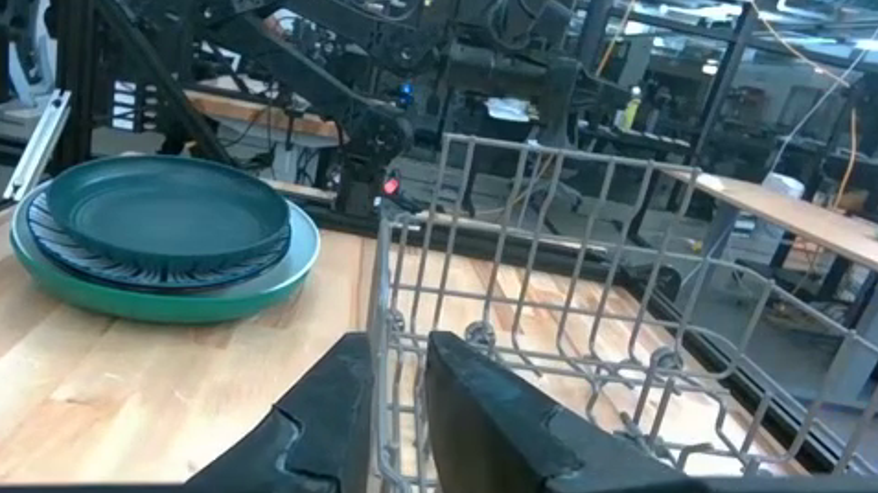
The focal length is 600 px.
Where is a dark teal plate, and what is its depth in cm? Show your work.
Pixel: (168, 214)
Endpoints: (52, 215), (288, 215)
Apparent size = 288 - 52 = 236 px
Actual size ≈ 19.1 cm
Distance from the camera = focal length * actual size / apparent size = 600 * 19.1 / 236 = 48.6 cm
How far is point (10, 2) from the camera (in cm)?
67.2
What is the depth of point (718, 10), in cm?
373.2
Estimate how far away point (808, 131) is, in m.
3.632
